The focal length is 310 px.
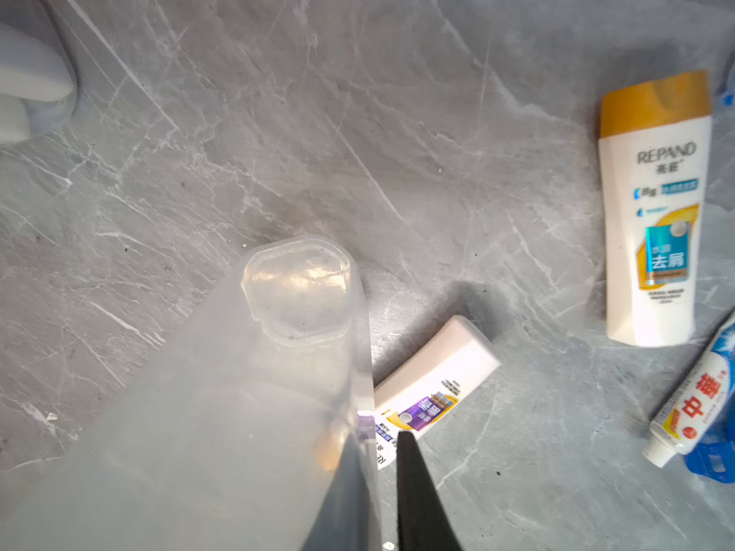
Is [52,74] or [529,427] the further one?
[529,427]

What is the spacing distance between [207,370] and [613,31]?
0.283 metres

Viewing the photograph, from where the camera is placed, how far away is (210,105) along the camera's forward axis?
0.545ft

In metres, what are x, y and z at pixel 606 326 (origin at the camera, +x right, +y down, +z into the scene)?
(0.142, 0.028, 0.181)

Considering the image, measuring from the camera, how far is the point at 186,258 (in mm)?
189

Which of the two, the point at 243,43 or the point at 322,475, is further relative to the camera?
the point at 322,475

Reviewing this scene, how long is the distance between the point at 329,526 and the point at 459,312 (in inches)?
5.53

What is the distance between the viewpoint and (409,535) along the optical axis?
0.062 m

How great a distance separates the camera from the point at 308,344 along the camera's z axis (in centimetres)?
19.6

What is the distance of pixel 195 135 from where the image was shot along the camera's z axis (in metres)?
0.170

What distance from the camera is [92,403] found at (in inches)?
8.67

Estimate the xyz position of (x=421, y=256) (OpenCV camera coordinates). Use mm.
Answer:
(31, -10, 179)

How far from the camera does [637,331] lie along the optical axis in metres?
0.160

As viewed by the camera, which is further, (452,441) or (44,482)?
(44,482)

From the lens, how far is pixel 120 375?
0.698 ft

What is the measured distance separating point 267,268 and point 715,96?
9.91 inches

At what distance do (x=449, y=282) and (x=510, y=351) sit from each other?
0.057 m
